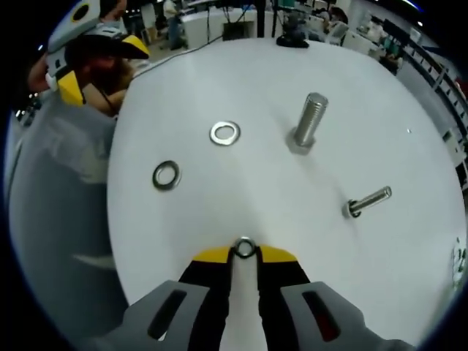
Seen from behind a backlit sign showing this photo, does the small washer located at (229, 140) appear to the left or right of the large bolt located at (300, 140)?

Right.

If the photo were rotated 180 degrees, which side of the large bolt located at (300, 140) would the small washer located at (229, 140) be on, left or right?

Right.

